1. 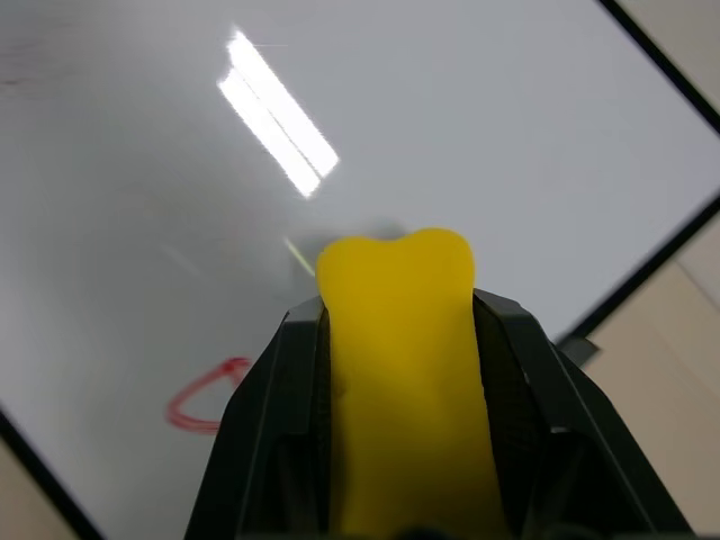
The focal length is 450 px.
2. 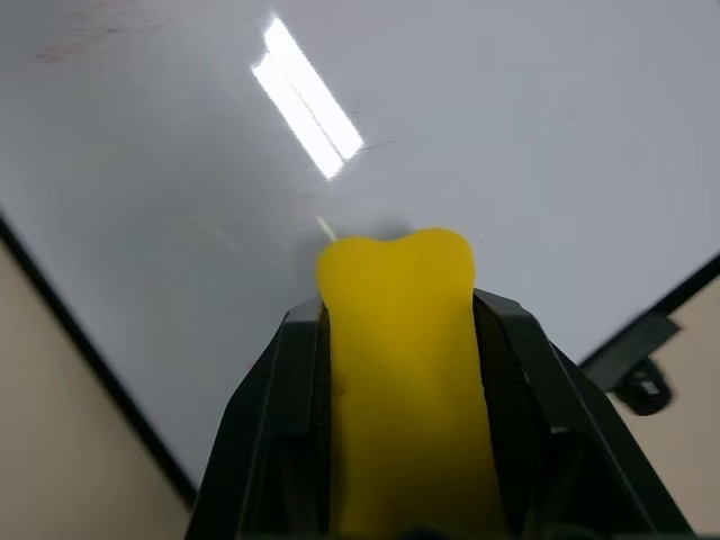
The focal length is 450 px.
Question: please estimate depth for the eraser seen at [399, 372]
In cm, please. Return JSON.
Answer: {"value_cm": 8.2}

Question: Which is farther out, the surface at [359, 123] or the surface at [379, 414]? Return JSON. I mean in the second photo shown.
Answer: {"value": "surface at [359, 123]"}

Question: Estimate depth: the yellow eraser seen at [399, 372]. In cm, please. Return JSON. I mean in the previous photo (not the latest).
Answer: {"value_cm": 8.2}

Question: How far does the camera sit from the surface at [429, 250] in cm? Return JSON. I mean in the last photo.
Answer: {"value_cm": 9.2}

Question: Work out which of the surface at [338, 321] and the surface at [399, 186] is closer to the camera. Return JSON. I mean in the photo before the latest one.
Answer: {"value": "surface at [338, 321]"}

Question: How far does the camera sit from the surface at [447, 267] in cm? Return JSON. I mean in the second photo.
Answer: {"value_cm": 9.1}

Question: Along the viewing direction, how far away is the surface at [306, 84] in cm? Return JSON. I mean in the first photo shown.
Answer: {"value_cm": 12.0}

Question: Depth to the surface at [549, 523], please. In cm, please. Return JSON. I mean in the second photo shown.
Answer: {"value_cm": 6.4}

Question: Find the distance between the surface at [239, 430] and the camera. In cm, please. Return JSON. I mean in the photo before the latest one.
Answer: {"value_cm": 6.2}

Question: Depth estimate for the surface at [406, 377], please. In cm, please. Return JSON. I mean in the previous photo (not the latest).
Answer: {"value_cm": 8.2}

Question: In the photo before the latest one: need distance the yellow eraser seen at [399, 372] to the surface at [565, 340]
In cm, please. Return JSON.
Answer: {"value_cm": 6.0}

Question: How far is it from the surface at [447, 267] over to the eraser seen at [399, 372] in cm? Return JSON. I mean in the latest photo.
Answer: {"value_cm": 2.4}

